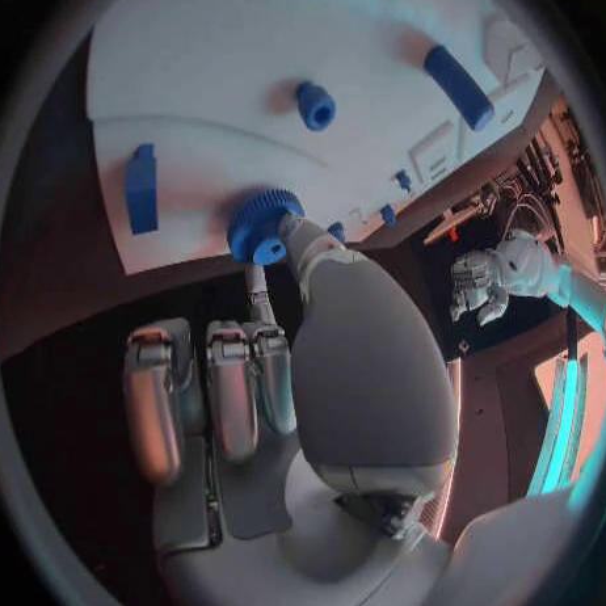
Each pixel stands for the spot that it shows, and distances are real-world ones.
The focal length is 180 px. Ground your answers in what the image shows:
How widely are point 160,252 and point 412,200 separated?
0.37m

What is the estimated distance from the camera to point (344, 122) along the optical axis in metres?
0.08

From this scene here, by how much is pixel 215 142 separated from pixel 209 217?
0.05 m

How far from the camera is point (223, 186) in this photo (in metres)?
0.09

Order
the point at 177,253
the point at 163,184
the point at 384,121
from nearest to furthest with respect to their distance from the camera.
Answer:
the point at 163,184, the point at 384,121, the point at 177,253

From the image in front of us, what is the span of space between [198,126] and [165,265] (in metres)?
0.11

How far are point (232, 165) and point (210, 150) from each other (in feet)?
0.06

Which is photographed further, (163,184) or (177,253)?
(177,253)

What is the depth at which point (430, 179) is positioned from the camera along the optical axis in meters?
0.19

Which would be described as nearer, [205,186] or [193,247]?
[205,186]

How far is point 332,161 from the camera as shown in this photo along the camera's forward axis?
0.12m

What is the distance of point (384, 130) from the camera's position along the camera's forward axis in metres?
0.10

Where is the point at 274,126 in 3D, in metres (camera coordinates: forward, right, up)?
(0.066, -0.013, 0.066)

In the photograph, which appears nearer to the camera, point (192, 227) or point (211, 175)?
point (211, 175)

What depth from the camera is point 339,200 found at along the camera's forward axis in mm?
175

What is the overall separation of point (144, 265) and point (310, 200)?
0.499ft

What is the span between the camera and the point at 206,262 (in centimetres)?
16.7

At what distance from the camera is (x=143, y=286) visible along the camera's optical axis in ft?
0.43

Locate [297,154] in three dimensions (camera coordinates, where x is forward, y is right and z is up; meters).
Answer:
(0.097, -0.004, 0.075)

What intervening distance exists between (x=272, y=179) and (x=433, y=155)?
0.18 m

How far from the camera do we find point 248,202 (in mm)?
114

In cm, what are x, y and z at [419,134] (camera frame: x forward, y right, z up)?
(11.2, 10.5, 12.3)

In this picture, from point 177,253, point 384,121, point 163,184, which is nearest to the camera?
point 163,184
